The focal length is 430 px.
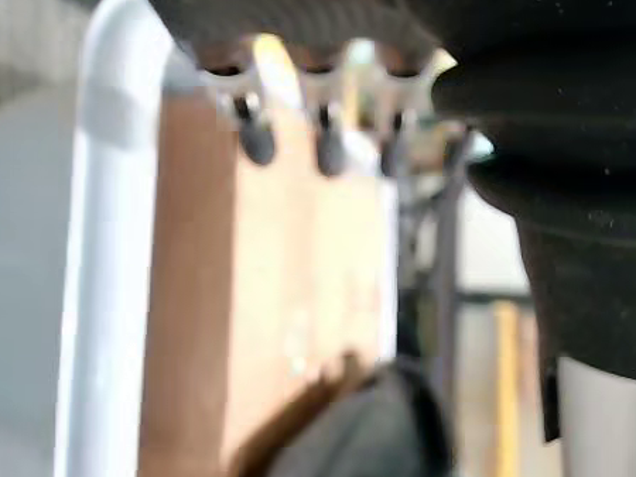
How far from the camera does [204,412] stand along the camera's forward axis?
19.8 centimetres

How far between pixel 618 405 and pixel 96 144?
0.570ft

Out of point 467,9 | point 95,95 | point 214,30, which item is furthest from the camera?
point 95,95

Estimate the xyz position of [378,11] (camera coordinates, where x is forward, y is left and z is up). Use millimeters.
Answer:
(92, -13, 47)

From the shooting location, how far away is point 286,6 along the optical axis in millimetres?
91

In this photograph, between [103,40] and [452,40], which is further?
[103,40]

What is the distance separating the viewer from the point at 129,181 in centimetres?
16.6

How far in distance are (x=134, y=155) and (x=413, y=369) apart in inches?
7.65

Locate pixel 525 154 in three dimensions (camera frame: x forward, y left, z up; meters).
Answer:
(0.062, -0.031, 0.012)

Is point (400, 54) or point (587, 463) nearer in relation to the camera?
point (587, 463)

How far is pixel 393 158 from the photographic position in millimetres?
177

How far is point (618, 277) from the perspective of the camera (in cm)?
5.8

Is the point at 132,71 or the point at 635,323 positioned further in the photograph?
the point at 132,71

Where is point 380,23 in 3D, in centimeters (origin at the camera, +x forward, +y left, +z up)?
(9.7, -1.4, 4.8)

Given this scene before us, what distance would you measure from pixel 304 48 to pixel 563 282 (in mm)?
80

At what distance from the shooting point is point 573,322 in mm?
66

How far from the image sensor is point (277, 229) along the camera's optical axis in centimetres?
24.2

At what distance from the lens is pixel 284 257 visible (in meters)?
0.250

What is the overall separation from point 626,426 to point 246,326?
0.169m

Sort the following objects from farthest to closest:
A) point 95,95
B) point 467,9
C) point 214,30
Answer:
point 95,95 > point 214,30 > point 467,9

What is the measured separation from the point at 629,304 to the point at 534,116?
0.100 ft

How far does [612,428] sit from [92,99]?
18.3cm

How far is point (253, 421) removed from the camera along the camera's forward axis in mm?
215
